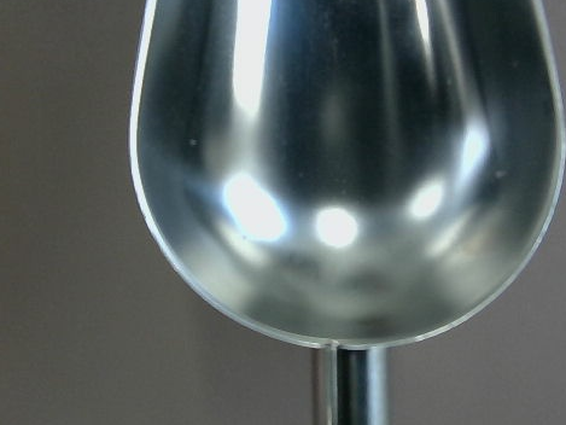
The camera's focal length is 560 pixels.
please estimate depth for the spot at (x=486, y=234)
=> 12.3 centimeters.
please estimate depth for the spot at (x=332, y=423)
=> 10.2 centimeters.
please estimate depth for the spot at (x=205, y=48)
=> 13.5 centimeters.
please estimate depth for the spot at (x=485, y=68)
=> 13.4 centimeters.
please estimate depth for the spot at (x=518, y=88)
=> 13.1 centimeters.
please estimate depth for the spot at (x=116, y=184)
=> 27.5 centimeters.
